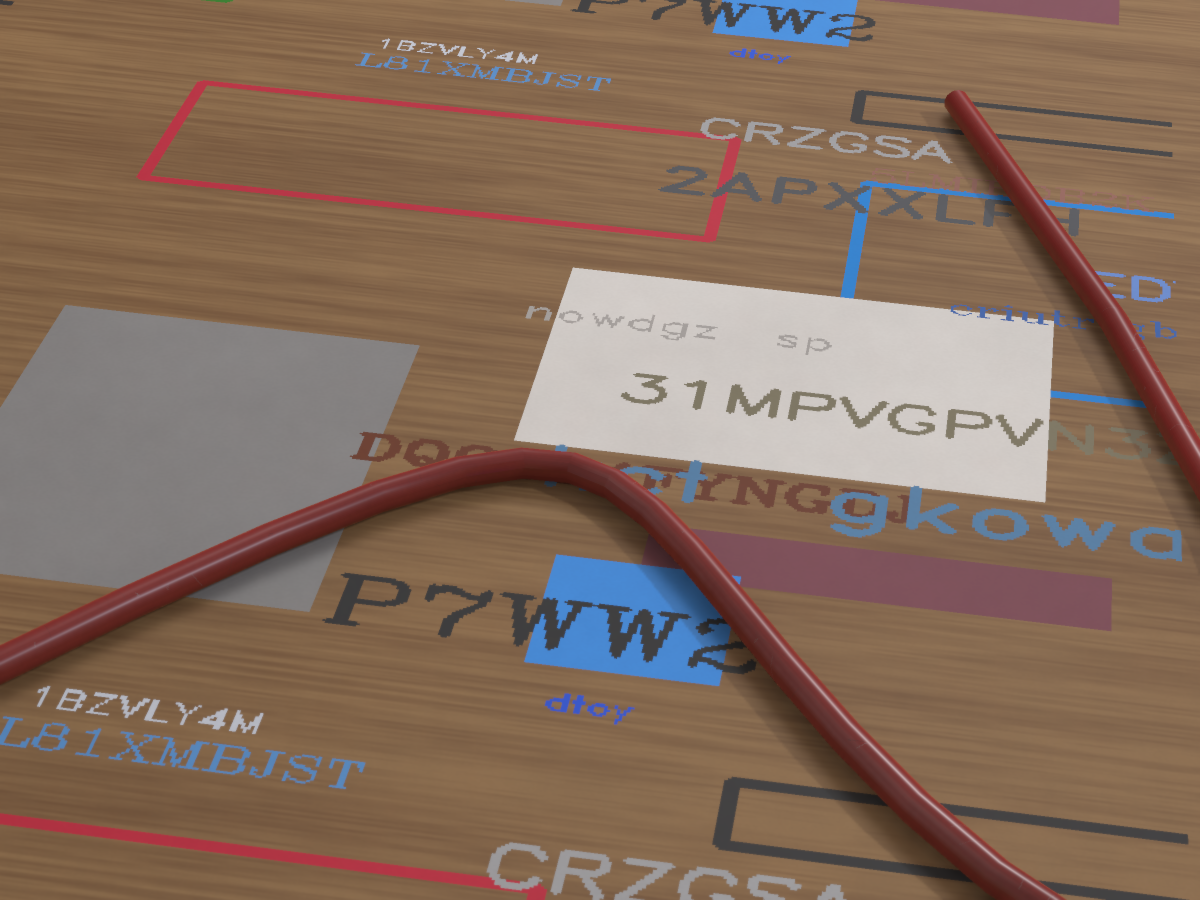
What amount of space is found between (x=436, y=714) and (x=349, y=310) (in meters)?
0.159

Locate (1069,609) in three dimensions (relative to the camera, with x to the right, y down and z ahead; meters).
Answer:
(0.093, 0.031, 0.629)

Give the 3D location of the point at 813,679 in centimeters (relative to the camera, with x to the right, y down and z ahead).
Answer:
(4.0, 4.3, 59.2)

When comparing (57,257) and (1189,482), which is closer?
(1189,482)

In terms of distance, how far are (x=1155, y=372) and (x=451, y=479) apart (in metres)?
0.162

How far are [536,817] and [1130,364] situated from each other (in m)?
0.212

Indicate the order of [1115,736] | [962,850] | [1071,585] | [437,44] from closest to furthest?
[962,850] → [1115,736] → [1071,585] → [437,44]

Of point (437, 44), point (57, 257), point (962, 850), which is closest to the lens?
point (962, 850)

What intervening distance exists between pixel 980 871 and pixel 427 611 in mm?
128

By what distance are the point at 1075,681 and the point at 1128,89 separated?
287mm

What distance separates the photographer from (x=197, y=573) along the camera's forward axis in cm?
61.5

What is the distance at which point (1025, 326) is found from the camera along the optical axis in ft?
2.400

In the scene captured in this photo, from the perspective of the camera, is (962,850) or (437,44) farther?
(437,44)

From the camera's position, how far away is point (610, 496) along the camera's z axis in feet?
2.137

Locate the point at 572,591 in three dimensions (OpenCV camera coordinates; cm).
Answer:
(-0.5, 2.8, 62.6)

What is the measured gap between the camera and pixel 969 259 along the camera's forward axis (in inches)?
29.92

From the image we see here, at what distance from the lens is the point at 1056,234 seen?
75.9cm

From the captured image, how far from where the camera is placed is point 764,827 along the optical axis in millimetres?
563

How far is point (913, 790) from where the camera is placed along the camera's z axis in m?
0.563

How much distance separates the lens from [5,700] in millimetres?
584

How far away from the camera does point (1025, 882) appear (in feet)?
1.778

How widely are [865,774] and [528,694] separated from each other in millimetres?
66

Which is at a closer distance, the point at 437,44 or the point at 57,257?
the point at 57,257
